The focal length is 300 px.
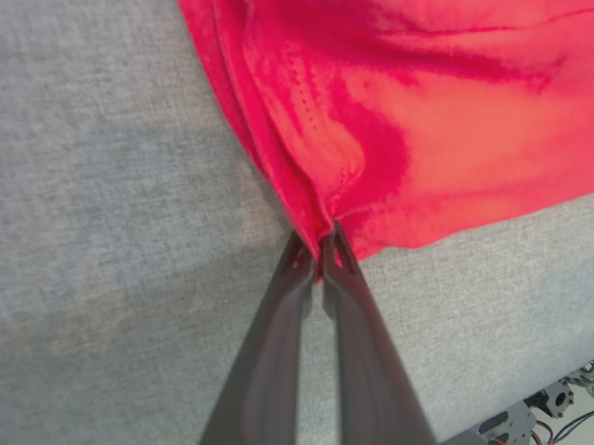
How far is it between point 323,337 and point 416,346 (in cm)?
4.3

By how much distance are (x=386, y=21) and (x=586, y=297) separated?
170 millimetres

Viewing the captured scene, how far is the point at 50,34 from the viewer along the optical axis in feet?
0.23

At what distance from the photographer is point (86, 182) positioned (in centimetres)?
7.8

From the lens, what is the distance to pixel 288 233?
0.10 meters

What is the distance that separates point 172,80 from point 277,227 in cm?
4.9

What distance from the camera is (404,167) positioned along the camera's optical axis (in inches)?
3.81

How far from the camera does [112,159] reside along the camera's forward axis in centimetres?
7.8

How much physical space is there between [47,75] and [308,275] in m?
0.08

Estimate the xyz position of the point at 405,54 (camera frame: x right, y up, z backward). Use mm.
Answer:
(33, 51, -88)

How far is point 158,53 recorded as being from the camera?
7.5 cm

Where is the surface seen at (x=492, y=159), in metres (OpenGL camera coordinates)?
(0.070, 0.023, -0.104)

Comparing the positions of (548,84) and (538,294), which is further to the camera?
(538,294)

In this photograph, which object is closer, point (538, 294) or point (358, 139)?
point (358, 139)

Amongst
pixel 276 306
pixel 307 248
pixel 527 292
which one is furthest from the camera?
pixel 527 292

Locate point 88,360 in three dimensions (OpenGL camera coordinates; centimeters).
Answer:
(-6.1, -4.1, -9.0)

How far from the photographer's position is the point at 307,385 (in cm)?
11.2

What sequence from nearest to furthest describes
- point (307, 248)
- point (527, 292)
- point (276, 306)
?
point (276, 306), point (307, 248), point (527, 292)

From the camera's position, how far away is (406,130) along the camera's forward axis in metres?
0.09

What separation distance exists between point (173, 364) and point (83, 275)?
39 mm

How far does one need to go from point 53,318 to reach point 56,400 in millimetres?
28

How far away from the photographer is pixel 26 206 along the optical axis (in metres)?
0.08

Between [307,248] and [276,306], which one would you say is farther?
[307,248]
